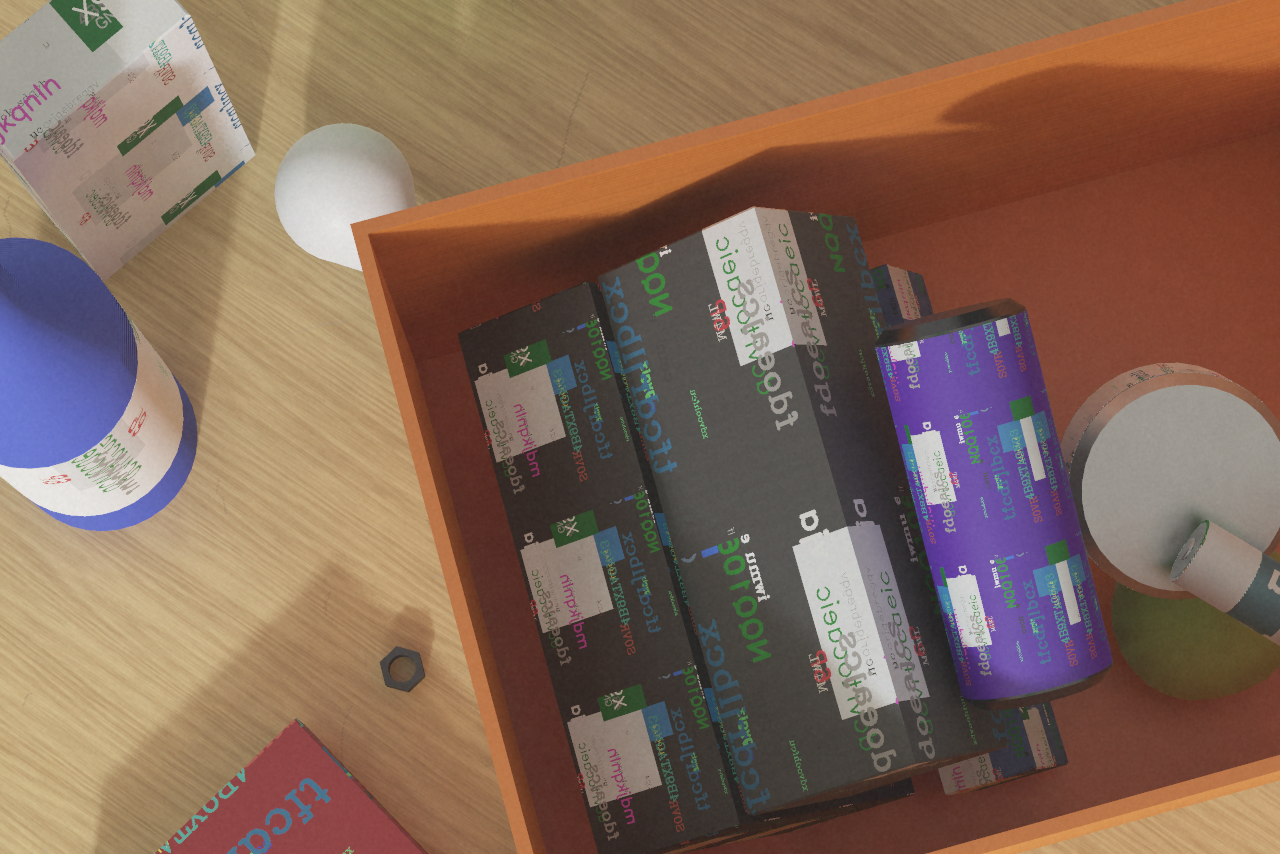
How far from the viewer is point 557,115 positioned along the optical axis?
128.9 cm

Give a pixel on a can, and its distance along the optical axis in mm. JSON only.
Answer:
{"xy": [1170, 470], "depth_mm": 1139}

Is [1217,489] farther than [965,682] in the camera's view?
Yes

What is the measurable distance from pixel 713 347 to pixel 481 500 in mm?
202

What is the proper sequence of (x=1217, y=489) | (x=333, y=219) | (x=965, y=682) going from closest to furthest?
(x=965, y=682), (x=1217, y=489), (x=333, y=219)

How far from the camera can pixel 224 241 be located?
1279 millimetres

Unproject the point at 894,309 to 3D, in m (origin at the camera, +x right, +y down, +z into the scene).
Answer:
(0.100, -0.046, 1.216)

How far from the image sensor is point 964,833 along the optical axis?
4.040ft

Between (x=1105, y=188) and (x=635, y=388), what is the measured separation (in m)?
0.28

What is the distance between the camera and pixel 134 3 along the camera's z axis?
110.3 cm

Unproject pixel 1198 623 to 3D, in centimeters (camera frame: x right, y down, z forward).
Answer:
(21.1, 7.4, 117.6)

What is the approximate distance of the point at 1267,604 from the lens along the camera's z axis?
112.0cm

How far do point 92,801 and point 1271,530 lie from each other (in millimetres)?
473

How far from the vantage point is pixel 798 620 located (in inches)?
41.93

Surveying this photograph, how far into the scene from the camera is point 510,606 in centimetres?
124.9

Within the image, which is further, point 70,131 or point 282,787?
point 282,787

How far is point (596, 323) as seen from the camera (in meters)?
1.10

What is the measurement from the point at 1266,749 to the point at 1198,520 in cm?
14.0
